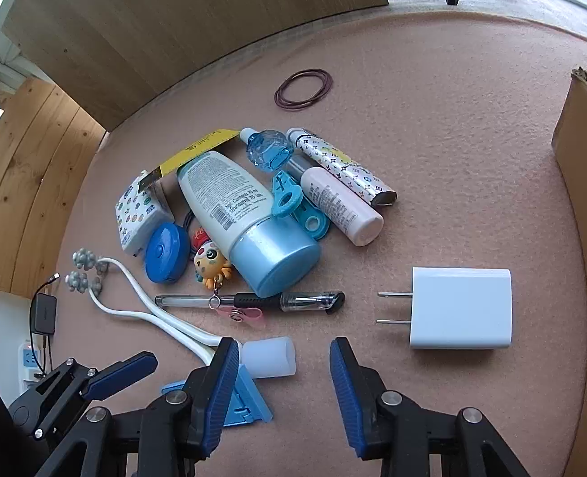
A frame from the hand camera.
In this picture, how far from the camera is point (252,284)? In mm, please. 139
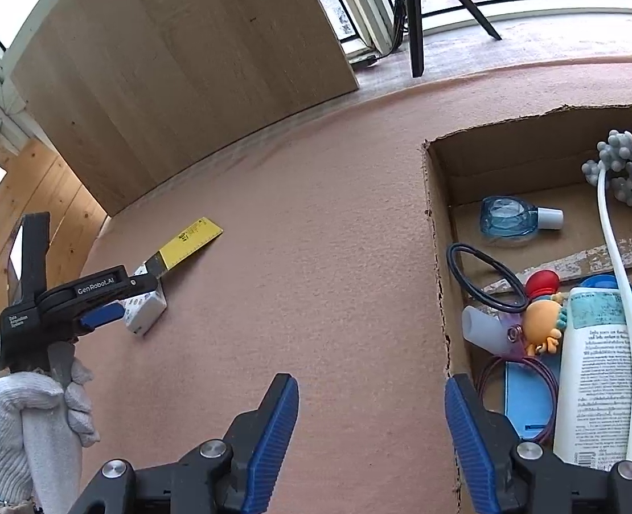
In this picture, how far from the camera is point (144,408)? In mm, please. 298
